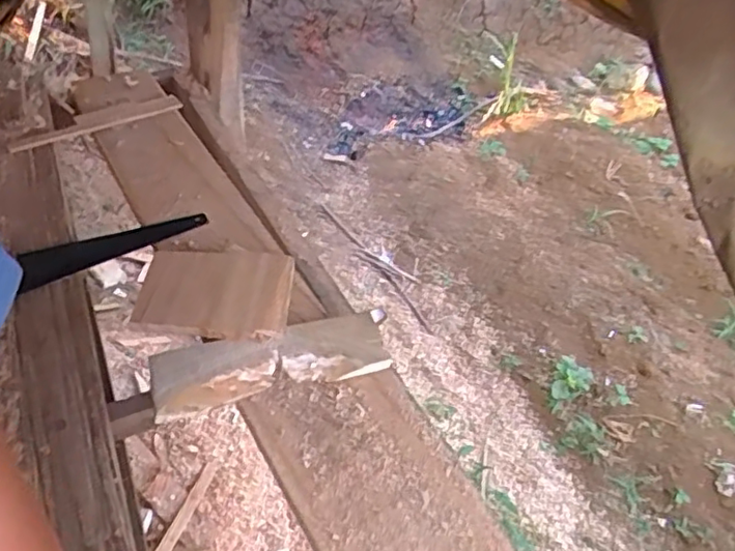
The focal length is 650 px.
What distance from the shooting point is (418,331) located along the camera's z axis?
96.44 inches

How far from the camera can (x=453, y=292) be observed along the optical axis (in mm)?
2583

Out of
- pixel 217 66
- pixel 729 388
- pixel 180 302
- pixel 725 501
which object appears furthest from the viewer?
pixel 729 388

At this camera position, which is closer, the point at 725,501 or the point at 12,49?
the point at 725,501

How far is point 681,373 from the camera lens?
2410 millimetres

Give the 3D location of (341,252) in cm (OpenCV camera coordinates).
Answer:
(-10.6, -9.4, 262.0)

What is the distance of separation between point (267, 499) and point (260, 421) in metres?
0.84

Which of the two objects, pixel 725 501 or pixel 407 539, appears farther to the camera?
pixel 725 501

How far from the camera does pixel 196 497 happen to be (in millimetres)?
1344

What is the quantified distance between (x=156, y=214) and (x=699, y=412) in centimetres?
204.0

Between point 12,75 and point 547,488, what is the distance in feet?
6.34

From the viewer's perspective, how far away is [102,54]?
99.95 inches

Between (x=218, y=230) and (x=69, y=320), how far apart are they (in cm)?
26.2

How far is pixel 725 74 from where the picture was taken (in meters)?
0.50

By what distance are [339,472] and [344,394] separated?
0.10 m

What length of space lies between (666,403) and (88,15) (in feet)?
8.60

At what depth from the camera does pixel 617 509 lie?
2150 mm

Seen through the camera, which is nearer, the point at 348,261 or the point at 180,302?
the point at 180,302

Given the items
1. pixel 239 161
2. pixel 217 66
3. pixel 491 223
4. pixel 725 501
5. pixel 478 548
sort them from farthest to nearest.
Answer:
pixel 491 223 → pixel 725 501 → pixel 217 66 → pixel 239 161 → pixel 478 548

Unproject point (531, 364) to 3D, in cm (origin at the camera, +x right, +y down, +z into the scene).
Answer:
(59.1, 32.1, 238.8)

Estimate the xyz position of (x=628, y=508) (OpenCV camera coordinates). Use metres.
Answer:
(0.842, 0.753, 2.149)

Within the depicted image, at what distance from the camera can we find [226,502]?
4.542ft

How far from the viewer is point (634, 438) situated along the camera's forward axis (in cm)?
224.1
